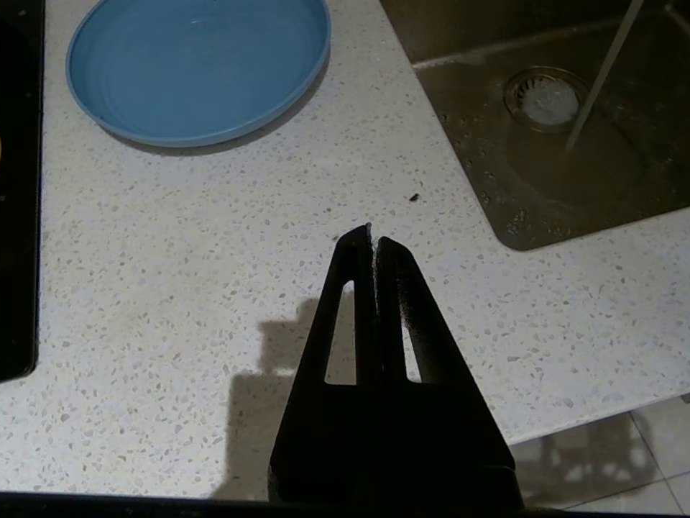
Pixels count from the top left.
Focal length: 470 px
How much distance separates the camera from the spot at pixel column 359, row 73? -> Approx. 36.8 centimeters.
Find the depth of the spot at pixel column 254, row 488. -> Approx. 24.1 centimeters.
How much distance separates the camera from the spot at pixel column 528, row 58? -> Approx. 69.0 centimeters.
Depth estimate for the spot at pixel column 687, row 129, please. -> Approx. 63.0 centimeters.
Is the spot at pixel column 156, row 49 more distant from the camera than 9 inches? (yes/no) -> Yes.
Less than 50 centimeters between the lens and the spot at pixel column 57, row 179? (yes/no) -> Yes.
